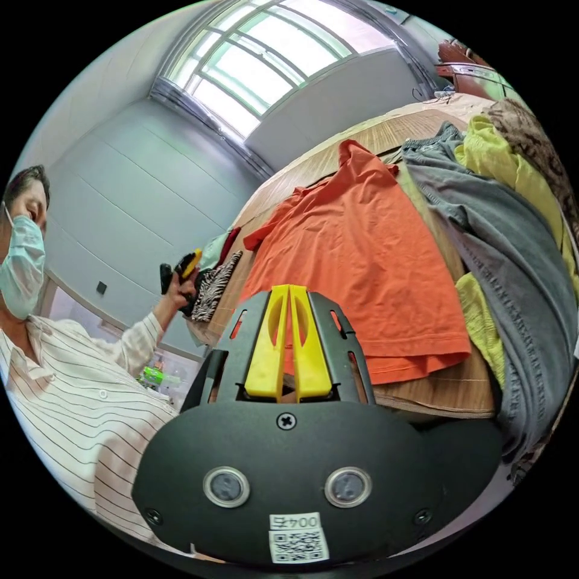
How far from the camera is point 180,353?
1507mm

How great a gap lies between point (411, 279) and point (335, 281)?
141 mm

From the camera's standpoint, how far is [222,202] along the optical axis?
6.185 feet

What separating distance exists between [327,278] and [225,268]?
611mm

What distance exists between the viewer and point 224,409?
47 mm

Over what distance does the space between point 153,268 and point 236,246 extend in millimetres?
1143

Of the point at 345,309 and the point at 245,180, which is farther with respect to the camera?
the point at 245,180

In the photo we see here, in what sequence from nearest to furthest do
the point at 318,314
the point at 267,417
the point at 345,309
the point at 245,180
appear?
the point at 267,417 → the point at 318,314 → the point at 345,309 → the point at 245,180

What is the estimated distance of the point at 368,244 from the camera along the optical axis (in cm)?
31.0

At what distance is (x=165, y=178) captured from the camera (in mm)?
1361

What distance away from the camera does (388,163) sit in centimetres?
39.0

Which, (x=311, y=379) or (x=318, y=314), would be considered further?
(x=318, y=314)

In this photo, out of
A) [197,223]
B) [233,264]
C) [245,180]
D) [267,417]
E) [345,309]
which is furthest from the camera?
[245,180]

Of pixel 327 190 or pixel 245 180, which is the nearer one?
pixel 327 190

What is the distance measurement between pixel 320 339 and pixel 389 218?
34.6 centimetres

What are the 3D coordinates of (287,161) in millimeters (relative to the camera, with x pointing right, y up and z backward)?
(-31, 1765, -1860)

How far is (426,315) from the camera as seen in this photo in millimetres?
174

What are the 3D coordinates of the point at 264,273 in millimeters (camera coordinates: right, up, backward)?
(-81, 63, -523)

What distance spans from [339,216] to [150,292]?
1.80 m

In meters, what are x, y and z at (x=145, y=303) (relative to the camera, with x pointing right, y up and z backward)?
(-1.441, -0.099, -1.301)

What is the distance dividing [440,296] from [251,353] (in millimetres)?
236

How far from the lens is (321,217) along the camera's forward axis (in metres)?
0.47

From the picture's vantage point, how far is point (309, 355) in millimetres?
73
